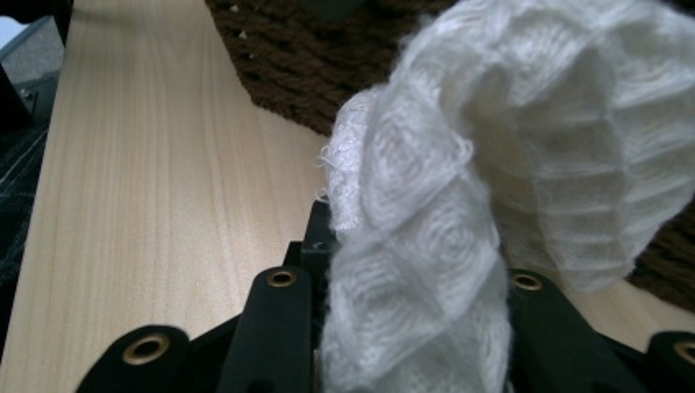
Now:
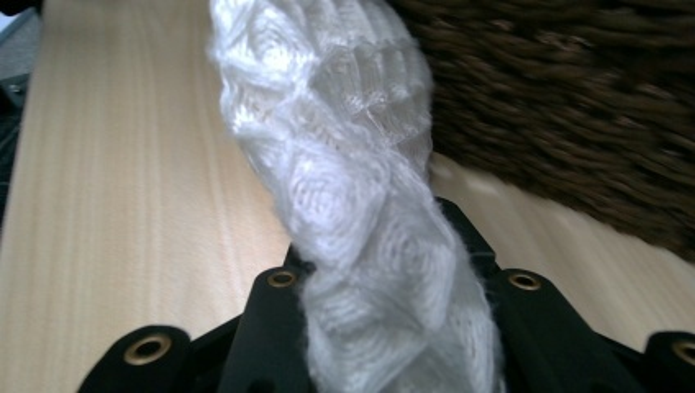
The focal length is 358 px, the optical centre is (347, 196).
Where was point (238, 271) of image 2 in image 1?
[236, 281]
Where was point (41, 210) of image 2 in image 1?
[61, 221]
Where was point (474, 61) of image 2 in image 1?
moved
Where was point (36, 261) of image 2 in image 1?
[56, 267]
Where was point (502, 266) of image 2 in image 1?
hidden
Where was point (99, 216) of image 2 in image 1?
[113, 229]
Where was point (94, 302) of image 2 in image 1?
[106, 306]
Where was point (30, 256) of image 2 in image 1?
[50, 262]
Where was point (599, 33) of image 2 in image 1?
moved
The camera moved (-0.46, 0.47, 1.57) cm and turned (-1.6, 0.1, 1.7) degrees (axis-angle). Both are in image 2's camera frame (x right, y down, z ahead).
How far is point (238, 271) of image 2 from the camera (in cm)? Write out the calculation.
Same point in image 1: (236, 281)
Lens distortion: small
With the camera's turn undone = (236, 281) rotated by (1.6, -0.1, -1.7) degrees = (238, 274)
Shift in y = 274 - 271 = 3 px, too small to triangulate
Depth by eye ≈ 12.4 cm
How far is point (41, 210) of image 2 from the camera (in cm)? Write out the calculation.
Same point in image 1: (61, 221)
Lens distortion: small
With the camera's turn undone = (61, 221) rotated by (1.6, -0.1, -1.7) degrees = (61, 219)
Shift in x = 61 - 41 = 20 px
Pixels from centre = 61 - 347 = -286 px
Depth = (focal length * move right - pixels from centre * move ahead) / shift = (358 * (-0.46) - (-286) * 1.57) / 20 = (-164.68 - (-449.02)) / 20 = 284.34 / 20 = 14.2 cm
